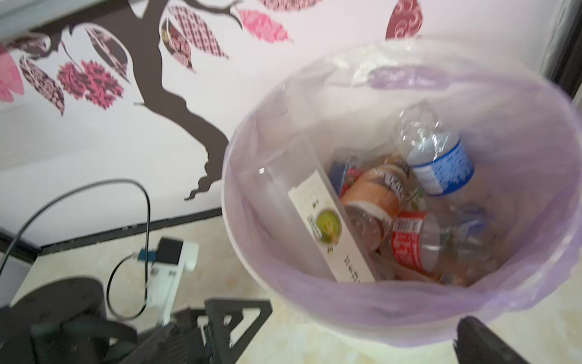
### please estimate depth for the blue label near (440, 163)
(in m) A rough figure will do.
0.28 meters.

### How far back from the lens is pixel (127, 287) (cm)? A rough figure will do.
61 centimeters.

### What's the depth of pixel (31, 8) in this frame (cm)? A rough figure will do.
35 centimeters.

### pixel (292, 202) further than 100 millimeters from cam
Yes.

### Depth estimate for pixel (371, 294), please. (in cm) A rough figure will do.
15 centimeters.

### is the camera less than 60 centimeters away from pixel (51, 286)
Yes.

